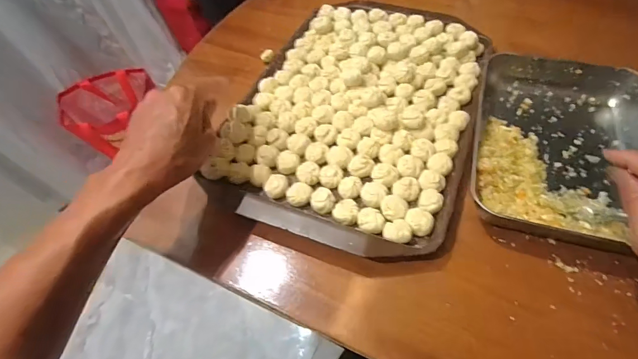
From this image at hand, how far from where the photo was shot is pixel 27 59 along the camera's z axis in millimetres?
1255

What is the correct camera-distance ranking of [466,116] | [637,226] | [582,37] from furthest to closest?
[582,37]
[466,116]
[637,226]

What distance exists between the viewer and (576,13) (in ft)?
1.844

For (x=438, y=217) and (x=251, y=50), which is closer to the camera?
(x=438, y=217)

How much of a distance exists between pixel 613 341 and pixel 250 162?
40.9 cm

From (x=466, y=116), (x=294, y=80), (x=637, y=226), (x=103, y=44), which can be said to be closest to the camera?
(x=637, y=226)

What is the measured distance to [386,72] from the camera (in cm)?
50.1

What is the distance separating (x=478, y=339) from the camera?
326 millimetres

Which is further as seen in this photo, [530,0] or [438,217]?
[530,0]

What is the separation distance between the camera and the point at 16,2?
1.181 metres

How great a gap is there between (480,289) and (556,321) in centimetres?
7.0

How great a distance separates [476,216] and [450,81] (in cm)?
20.3

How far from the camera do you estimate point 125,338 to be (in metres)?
1.219

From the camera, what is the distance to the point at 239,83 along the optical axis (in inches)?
21.18

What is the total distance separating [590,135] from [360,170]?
0.295 meters

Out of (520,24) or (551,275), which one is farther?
(520,24)

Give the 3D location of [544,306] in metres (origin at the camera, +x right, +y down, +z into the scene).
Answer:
(0.213, 0.119, 0.325)

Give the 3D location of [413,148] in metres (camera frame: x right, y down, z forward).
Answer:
(0.115, -0.038, 0.422)

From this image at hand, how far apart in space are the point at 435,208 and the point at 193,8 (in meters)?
1.359

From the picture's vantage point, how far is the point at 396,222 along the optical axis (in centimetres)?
36.5

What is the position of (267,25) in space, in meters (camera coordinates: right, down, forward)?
(-0.088, -0.273, 0.633)

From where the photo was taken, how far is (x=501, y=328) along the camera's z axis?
324mm

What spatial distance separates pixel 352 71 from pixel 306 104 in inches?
3.48
